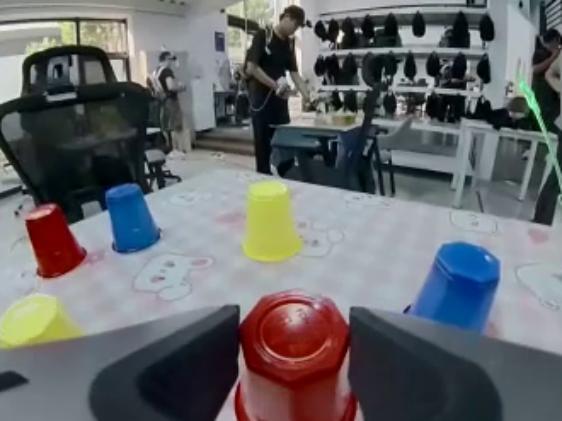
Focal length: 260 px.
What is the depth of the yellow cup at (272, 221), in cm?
30.0
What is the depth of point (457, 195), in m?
2.070
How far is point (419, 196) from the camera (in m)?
2.395
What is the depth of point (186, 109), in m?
4.701
